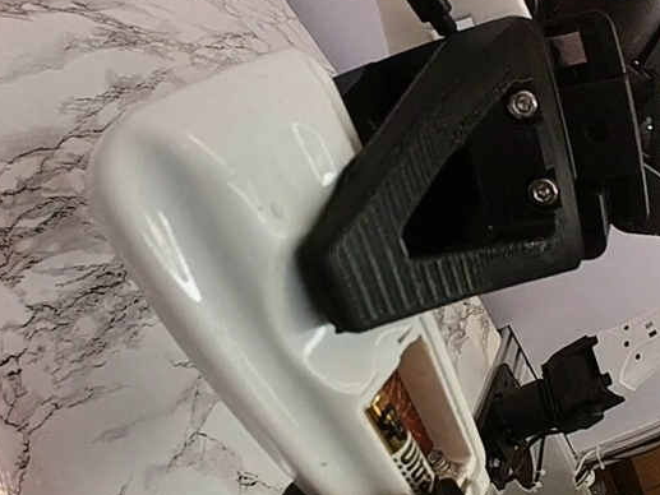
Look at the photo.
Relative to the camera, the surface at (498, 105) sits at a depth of 8.9 centimetres.
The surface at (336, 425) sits 6.8 centimetres from the camera.
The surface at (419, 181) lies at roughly 6.8 centimetres from the camera.
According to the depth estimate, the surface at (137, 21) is 34.1 centimetres from the camera.
